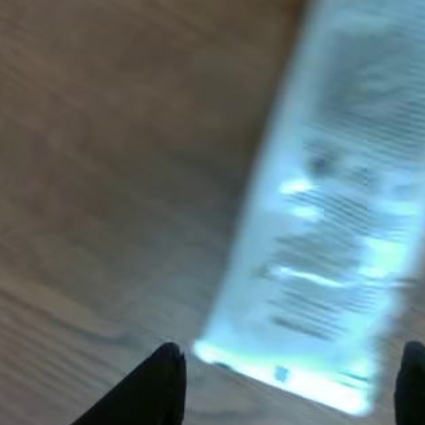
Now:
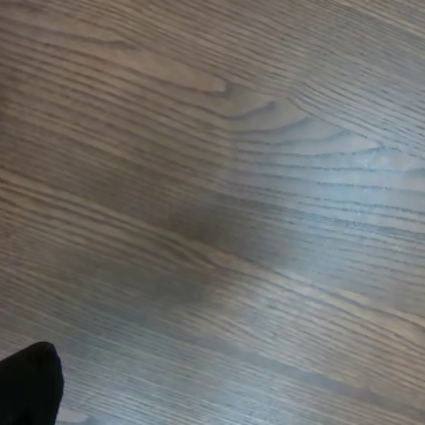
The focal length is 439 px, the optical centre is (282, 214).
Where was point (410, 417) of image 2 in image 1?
out of view
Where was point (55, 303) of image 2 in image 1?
[81, 123]
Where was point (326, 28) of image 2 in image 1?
out of view
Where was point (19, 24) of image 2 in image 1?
out of view
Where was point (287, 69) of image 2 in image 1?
out of view
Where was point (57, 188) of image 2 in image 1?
out of view
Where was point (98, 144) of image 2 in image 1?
out of view
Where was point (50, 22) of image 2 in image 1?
out of view
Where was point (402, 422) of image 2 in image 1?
out of view
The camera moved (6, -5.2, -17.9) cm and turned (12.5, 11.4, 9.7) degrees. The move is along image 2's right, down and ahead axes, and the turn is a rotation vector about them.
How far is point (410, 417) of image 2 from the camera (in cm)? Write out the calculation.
Same point in image 1: out of view, so can't triangulate
Depth ~ 36.6 cm
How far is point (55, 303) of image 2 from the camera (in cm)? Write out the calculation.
Same point in image 1: (81, 123)
Lens distortion: small
With the camera's turn undone = (81, 123) rotated by (-12.5, -11.4, -9.7) degrees = (-39, 262)
Parallax in x = -39 - 55 = -94 px
Pixels from centre = -39 - 282 = -321 px
Depth = (focal length * move right - pixels from centre * move ahead) / parallax = (439 * 6 - (-321) * (-17.9)) / (-94) = (2634 - 5745.9) / (-94) = -3111.9 / (-94) = 33.1 cm
